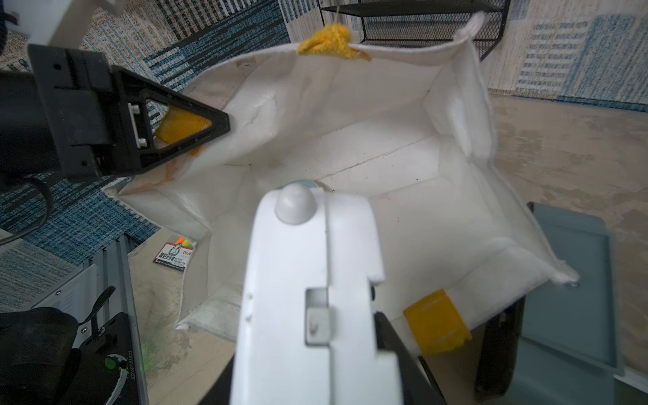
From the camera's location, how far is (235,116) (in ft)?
0.688

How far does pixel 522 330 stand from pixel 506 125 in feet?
1.216

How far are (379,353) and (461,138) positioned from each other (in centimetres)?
14.4

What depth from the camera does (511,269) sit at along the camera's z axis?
148 mm

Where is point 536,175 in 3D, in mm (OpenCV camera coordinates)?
(297, -32, 313)

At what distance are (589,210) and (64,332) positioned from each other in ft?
1.991

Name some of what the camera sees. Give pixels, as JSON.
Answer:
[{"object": "alarm clock", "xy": [308, 266]}]

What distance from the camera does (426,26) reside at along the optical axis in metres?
0.498

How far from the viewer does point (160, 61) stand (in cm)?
44.8

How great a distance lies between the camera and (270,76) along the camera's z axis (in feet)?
0.618

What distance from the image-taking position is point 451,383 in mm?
208

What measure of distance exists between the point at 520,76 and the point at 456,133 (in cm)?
44.0

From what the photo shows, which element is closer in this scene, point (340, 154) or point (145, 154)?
point (145, 154)

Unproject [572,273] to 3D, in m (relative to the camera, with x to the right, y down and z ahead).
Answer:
(0.142, 0.039, 0.128)

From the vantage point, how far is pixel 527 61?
1.373 feet

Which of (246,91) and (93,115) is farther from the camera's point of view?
(246,91)

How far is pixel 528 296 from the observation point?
14.7 cm

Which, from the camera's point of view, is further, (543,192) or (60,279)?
(60,279)
